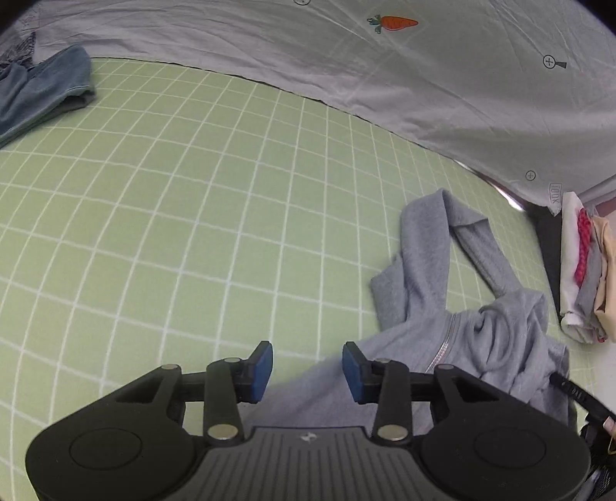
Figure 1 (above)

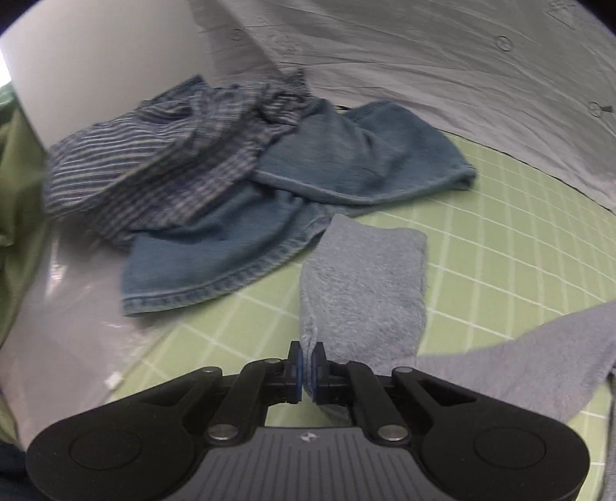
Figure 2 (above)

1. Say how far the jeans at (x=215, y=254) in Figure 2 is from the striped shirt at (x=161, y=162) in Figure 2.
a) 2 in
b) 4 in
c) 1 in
b
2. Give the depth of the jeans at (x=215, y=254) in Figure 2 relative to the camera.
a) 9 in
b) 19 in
a
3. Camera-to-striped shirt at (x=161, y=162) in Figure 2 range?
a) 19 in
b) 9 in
b
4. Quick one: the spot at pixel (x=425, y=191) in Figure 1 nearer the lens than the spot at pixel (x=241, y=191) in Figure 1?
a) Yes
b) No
b
